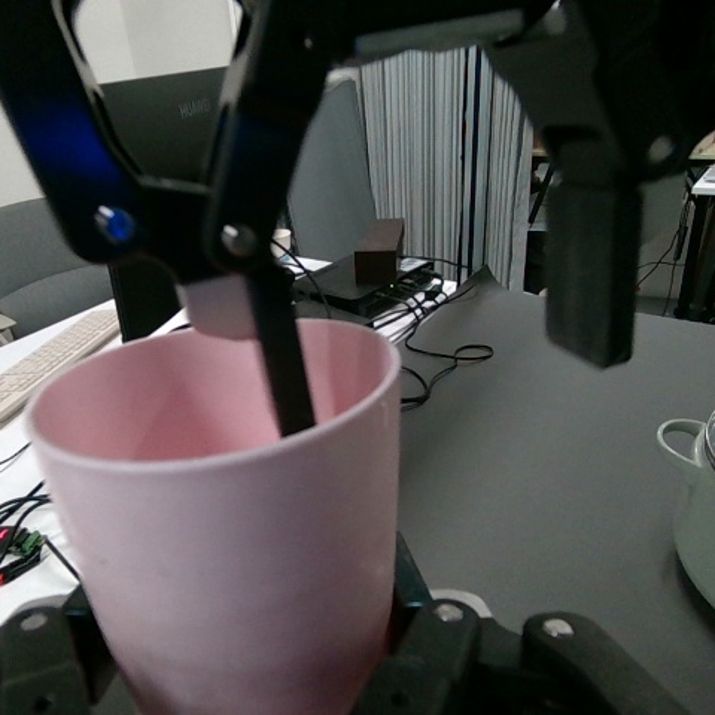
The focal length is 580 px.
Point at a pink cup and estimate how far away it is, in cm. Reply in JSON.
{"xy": [233, 544], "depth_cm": 8.0}
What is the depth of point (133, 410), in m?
0.129
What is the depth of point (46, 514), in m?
0.708
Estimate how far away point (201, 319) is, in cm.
11.7
